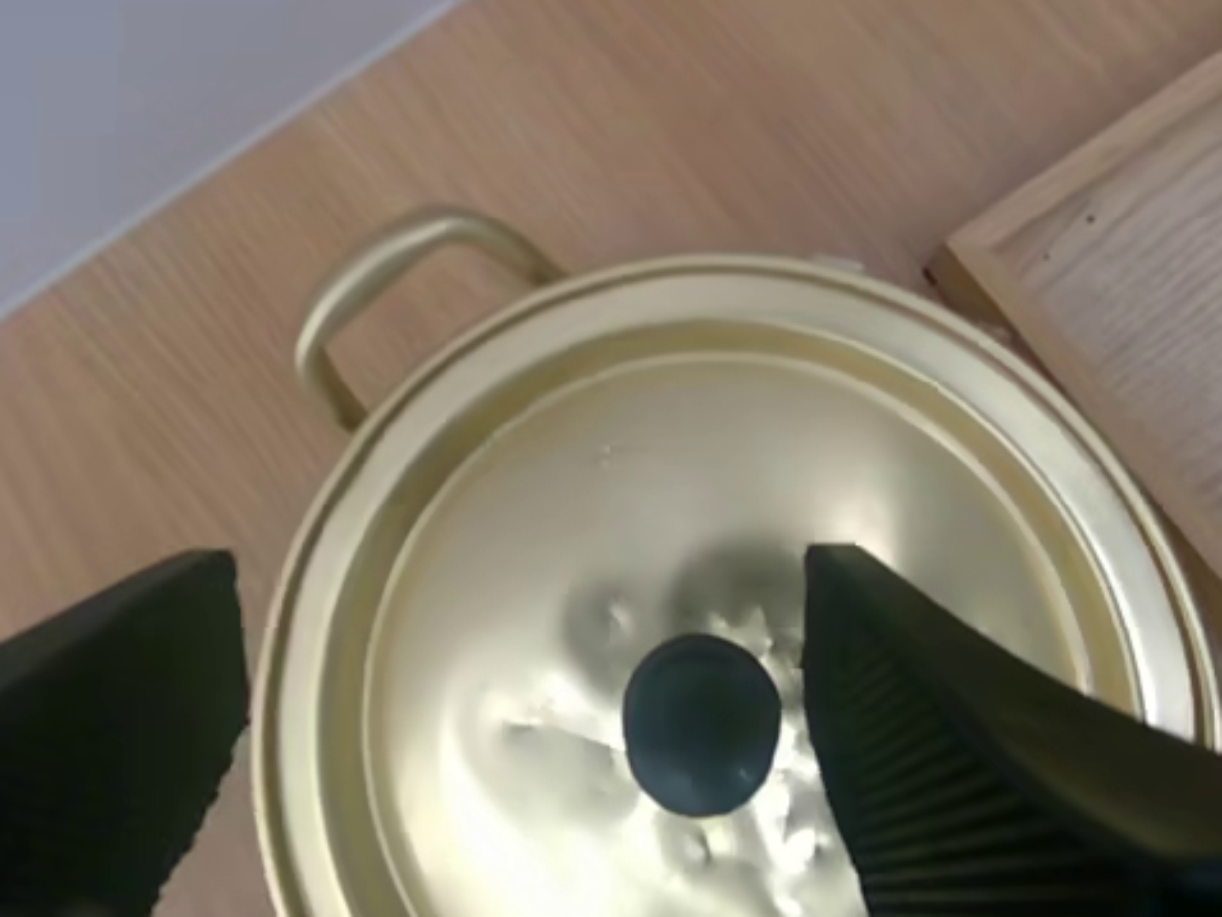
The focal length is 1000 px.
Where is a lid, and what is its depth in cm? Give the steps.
Position in the image: (562, 523)
Edges: (272, 605), (1192, 605)
Span in the image = 1192 - 272 = 920 px
True span: about 16.3 cm
Depth = focal length * true span / span in the image = 1000 * 16.3 / 920 = 17.7 cm
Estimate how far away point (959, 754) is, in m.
0.07
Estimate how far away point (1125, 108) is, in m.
0.26
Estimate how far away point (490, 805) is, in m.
0.18
